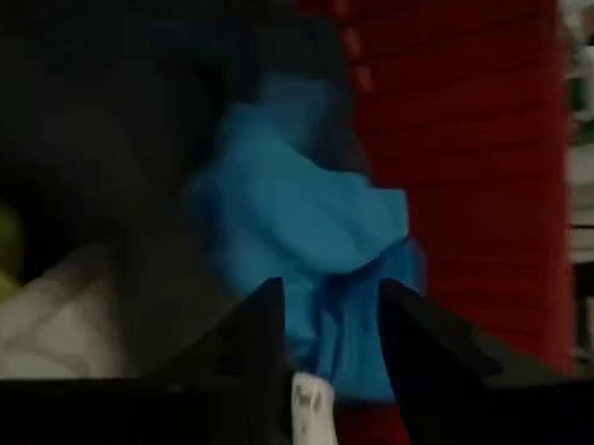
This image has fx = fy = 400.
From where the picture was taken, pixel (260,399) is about 0.068 meters away.
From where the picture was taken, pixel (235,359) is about 0.062 meters away.
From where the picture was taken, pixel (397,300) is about 0.088 meters away.
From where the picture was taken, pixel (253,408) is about 0.063 meters away.
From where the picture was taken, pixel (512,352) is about 0.064 meters away.
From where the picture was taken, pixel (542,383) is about 0.047 meters away.
